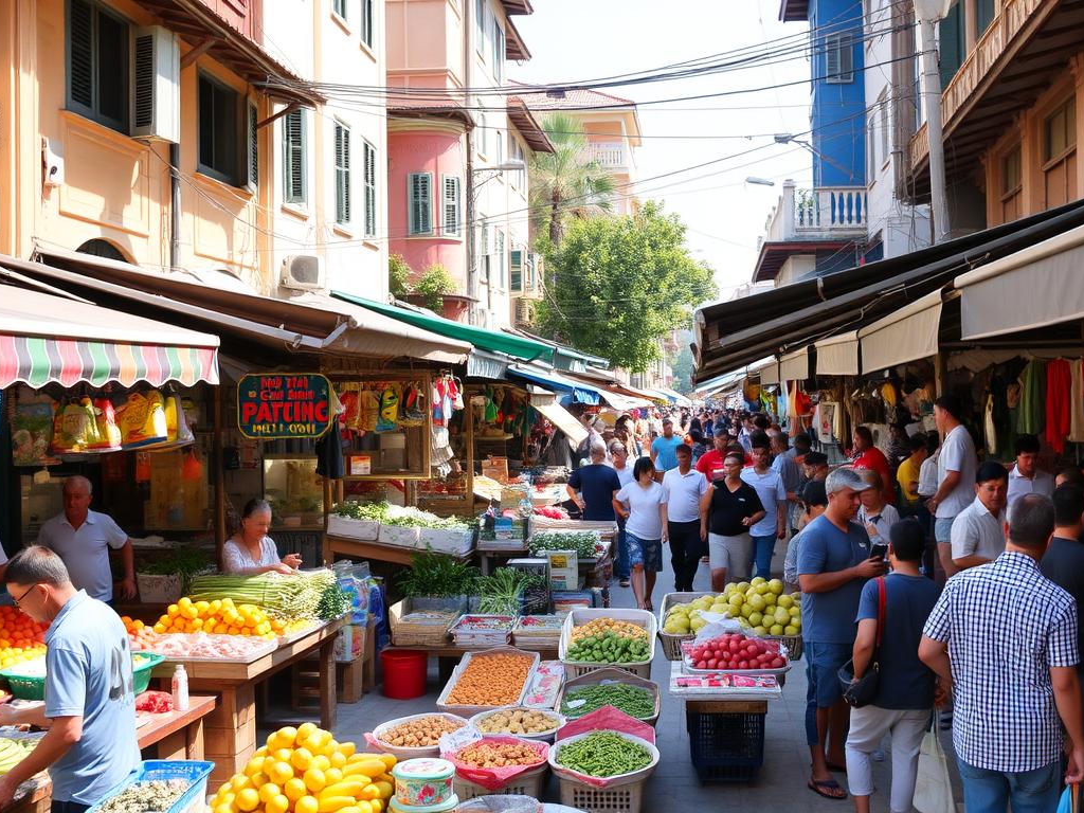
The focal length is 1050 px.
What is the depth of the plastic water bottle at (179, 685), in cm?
646.5
